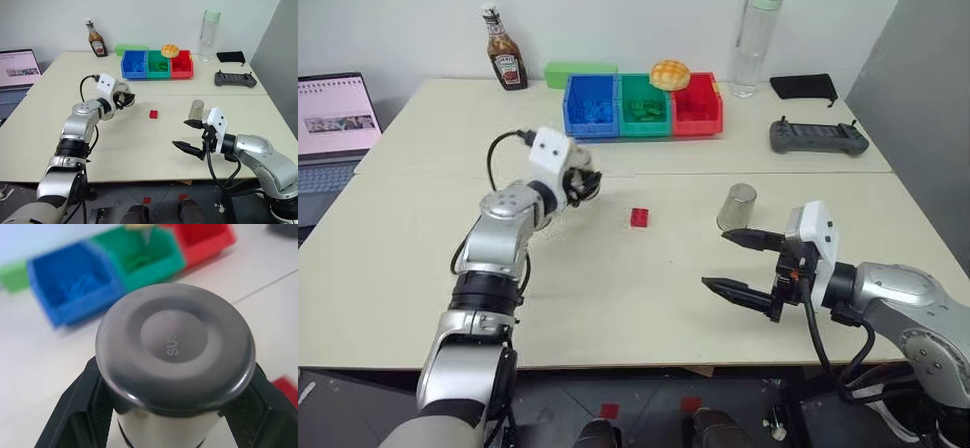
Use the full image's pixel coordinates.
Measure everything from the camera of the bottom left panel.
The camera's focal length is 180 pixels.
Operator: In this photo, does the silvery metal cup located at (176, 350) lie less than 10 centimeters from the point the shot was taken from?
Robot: Yes.
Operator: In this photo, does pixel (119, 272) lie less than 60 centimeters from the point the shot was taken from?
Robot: Yes.
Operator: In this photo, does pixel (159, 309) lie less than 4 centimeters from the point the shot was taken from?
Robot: No.
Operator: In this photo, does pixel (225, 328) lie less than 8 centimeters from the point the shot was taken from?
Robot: Yes.
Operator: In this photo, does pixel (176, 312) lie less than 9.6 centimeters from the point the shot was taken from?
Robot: Yes.
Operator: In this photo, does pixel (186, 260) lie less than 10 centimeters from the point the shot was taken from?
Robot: No.
